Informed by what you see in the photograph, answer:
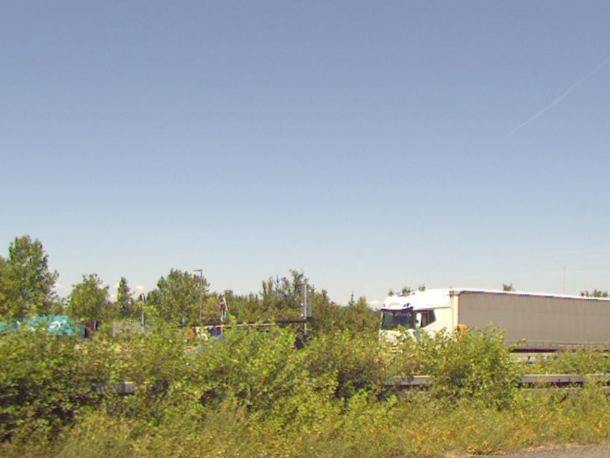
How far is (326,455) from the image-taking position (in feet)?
25.8

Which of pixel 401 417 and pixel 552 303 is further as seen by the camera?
pixel 552 303

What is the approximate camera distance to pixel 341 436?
8004 mm

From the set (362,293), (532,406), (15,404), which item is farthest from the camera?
(362,293)

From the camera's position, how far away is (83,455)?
6987 millimetres

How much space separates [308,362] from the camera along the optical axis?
948cm

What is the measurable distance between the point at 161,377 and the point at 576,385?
232 inches

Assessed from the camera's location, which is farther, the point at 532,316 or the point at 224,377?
the point at 532,316

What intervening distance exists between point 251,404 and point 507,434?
304 centimetres

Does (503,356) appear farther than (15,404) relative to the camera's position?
Yes

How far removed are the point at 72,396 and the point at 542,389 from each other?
653 cm

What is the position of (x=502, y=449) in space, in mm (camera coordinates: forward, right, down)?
(8723, 2167, 2329)

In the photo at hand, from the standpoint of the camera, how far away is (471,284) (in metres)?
42.2

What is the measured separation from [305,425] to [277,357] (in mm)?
1070

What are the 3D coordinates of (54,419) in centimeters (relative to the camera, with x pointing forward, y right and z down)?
(727, -237, 172)

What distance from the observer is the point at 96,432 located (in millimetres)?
7063

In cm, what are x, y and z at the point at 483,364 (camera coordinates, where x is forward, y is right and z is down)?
(1073, 238, 175)

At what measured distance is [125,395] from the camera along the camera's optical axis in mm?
7796

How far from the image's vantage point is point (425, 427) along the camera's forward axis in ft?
28.5

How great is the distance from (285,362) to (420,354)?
2.51 meters

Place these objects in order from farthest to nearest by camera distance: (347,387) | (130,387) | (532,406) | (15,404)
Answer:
1. (532,406)
2. (347,387)
3. (130,387)
4. (15,404)

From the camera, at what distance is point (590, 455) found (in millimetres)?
8614

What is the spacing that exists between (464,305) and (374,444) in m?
34.5
